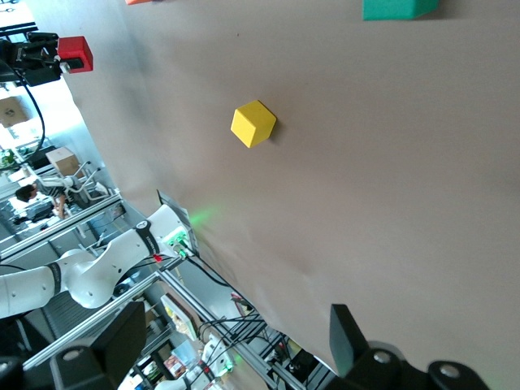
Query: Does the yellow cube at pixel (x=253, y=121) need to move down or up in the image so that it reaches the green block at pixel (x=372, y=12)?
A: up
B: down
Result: A
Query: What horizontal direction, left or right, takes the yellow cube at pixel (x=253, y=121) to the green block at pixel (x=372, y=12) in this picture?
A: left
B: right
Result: B
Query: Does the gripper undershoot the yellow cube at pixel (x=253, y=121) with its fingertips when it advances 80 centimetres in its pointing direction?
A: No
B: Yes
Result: A
